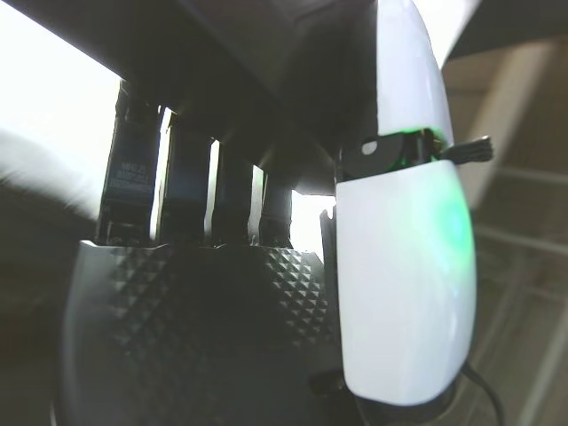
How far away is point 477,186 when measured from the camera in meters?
1.689

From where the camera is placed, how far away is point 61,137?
1.041 feet

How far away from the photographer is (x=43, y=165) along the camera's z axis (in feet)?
1.044

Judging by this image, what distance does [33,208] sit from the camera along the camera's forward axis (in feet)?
1.087

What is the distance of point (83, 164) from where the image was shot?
33.9 centimetres

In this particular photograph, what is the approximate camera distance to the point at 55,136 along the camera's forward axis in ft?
1.029
